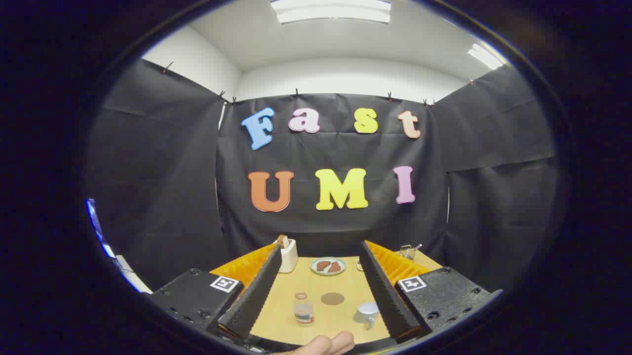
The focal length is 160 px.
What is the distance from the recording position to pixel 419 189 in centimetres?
106.6

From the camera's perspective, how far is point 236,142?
1.09 m

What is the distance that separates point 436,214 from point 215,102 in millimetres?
2089

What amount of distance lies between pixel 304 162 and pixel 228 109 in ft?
3.01

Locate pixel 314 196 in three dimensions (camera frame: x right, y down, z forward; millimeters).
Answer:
(-38, 96, 1055)

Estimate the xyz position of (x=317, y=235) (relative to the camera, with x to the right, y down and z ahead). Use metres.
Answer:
(-0.018, 0.393, 1.011)

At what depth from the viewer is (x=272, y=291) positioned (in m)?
0.53

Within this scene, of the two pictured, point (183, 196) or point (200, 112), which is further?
point (200, 112)

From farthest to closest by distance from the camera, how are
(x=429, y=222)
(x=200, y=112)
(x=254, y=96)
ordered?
(x=254, y=96) → (x=429, y=222) → (x=200, y=112)

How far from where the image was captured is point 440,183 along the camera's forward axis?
1.06 m

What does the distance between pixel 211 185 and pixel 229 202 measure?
19.6 cm

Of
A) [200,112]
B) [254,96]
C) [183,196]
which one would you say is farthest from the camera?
[254,96]

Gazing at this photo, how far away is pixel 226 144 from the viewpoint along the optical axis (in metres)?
1.06

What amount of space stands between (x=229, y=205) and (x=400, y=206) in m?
1.22

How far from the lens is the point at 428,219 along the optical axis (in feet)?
3.40

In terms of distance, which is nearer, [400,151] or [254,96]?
[400,151]

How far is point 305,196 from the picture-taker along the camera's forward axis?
1.05 meters

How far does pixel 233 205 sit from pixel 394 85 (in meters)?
1.93

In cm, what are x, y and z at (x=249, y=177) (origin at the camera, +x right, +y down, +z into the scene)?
(-50.0, -4.8, 106.5)

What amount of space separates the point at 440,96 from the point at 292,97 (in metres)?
1.65

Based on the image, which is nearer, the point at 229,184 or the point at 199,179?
the point at 199,179

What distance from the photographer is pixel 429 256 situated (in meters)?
1.01

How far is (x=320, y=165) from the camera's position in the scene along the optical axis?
42.92 inches
